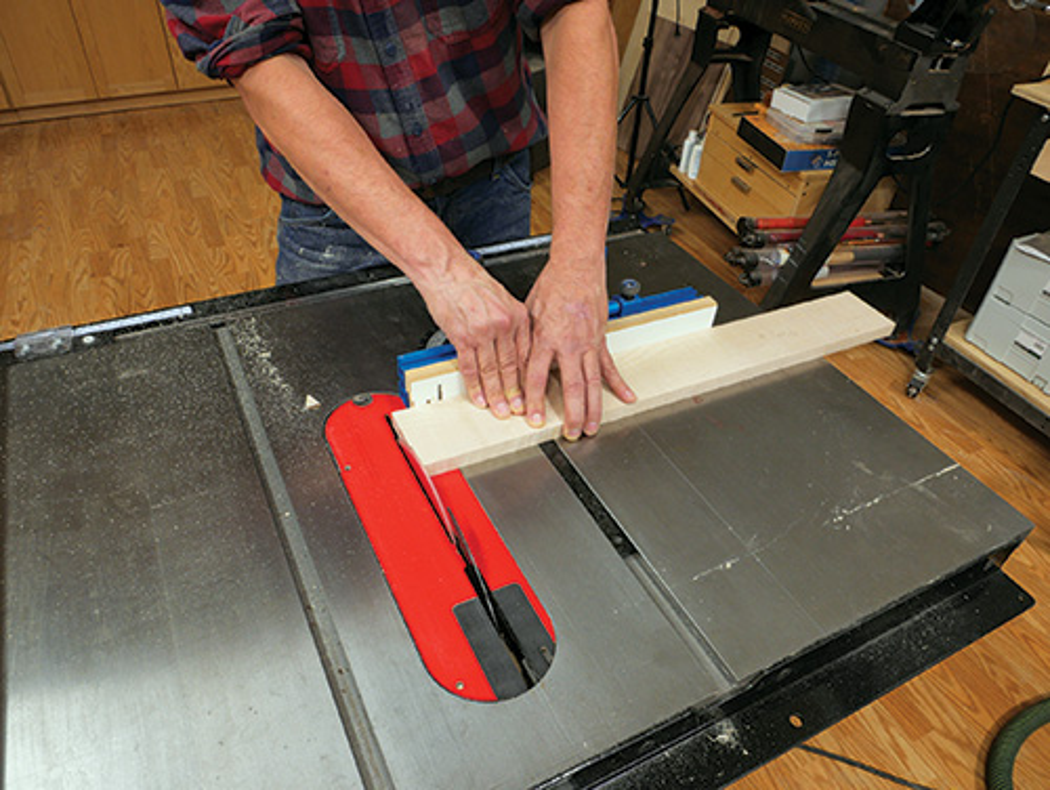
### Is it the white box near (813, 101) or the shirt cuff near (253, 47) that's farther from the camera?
Farther: the white box

